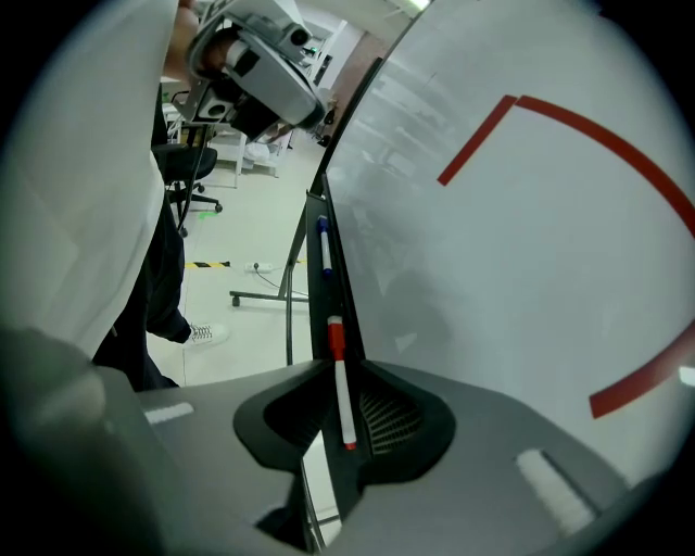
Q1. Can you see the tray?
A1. yes

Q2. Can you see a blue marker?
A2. yes

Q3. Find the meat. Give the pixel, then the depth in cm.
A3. This photo doesn't show any meat.

